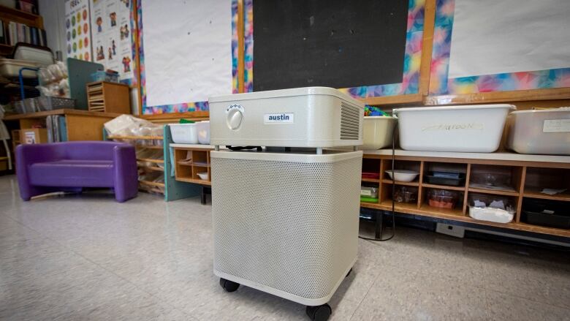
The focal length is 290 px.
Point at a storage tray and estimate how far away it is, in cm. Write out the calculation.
Position in the image: (547, 219)
Edge pixels: (522, 213), (569, 223)
Apparent size = sqrt((569 - 522)**2 + (223 - 213)**2) = 48 px
Real size ~ 18.9 cm
Distance from the camera = focal length * real size / apparent size = 290 * 18.9 / 48 = 114.2 cm
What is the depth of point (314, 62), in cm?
185.1
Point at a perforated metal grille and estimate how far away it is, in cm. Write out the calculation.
Position in the image: (286, 221)
Edge pixels: (213, 208), (356, 235)
Apparent size = sqrt((356 - 213)**2 + (235 - 208)**2) = 146 px
Real size ~ 44.5 cm
Distance from the camera = focal length * real size / apparent size = 290 * 44.5 / 146 = 88.4 cm
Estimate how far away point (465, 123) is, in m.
1.188
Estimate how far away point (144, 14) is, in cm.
276.4
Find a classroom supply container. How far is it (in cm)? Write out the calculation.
Position in the image: (451, 127)
Edge pixels: (399, 129), (504, 124)
Apparent size = sqrt((504 - 399)**2 + (129 - 124)**2) = 105 px
Real size ~ 44.1 cm
Distance from the camera = focal length * real size / apparent size = 290 * 44.1 / 105 = 121.8 cm
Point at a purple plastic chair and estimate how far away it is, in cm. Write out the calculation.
Position in the image: (76, 167)
Edge pixels: (16, 167), (136, 169)
Apparent size = sqrt((136 - 16)**2 + (169 - 167)**2) = 120 px
Real size ~ 89.2 cm
Distance from the camera = focal length * real size / apparent size = 290 * 89.2 / 120 = 215.6 cm
